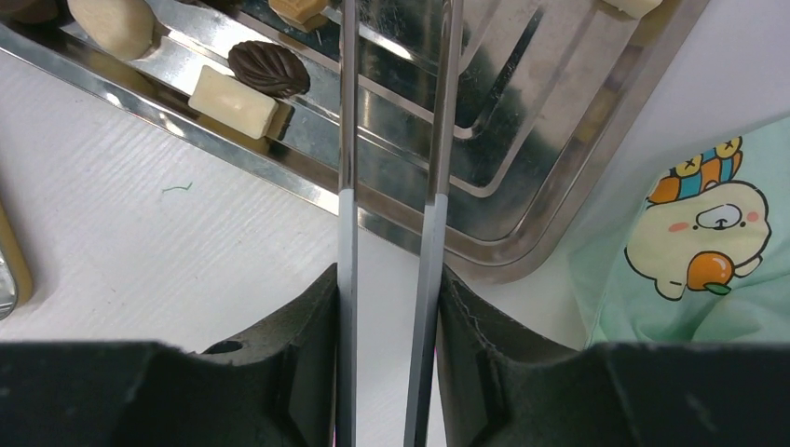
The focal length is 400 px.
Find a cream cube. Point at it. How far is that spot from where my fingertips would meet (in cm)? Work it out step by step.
Where the fingertips would meet: at (388, 270), depth ≈ 15.0 cm
Cream cube: at (225, 100), depth ≈ 18.7 cm
Ahead = object depth - fingertip depth = 18.7 - 15.0 = 3.7 cm
Right of the fingertips ≈ -7.6 cm
Down from the fingertips ≈ -7.5 cm
Total distance = √(ahead² + right² + down²) = √(3.7² + (-7.6)² + (-7.5)²) = 11.3 cm
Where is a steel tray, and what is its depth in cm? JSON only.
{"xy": [564, 60], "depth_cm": 19.9}
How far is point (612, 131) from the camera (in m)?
0.199
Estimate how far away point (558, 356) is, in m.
0.068
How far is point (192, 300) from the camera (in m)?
0.226
